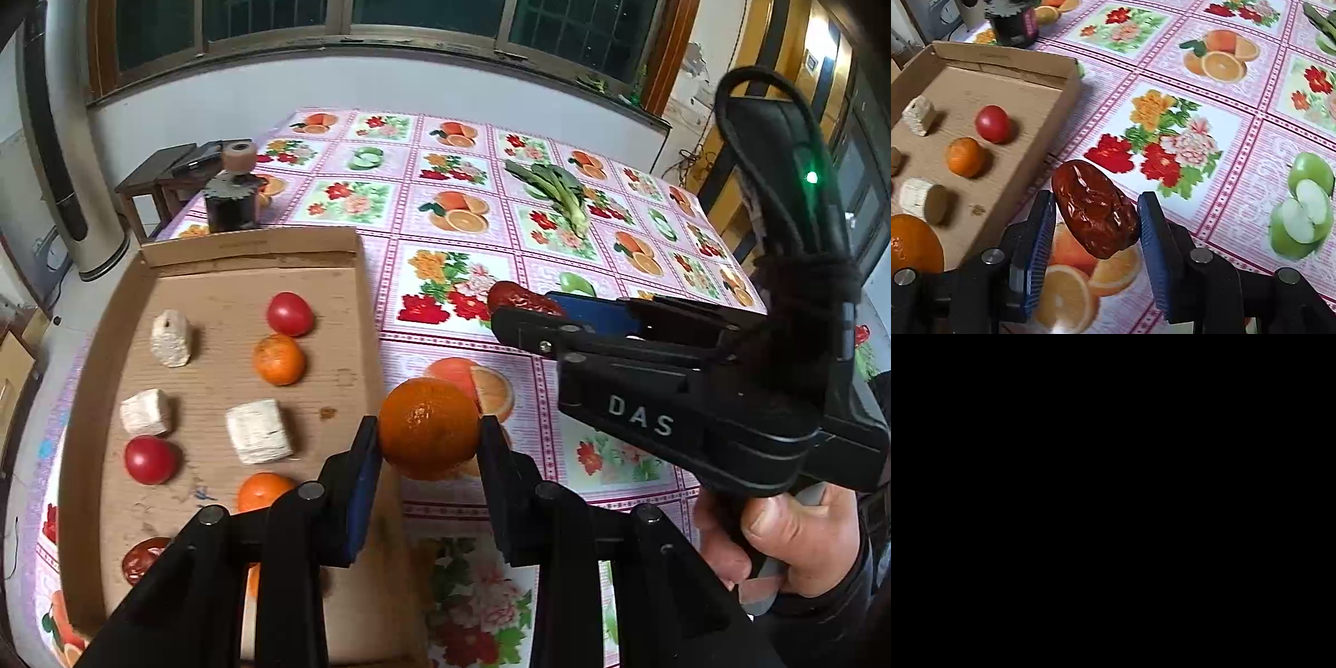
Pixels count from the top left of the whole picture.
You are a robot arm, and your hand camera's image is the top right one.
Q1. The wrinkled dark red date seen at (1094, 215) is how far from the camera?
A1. 107 mm

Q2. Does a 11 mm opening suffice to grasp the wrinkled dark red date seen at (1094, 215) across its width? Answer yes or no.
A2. no

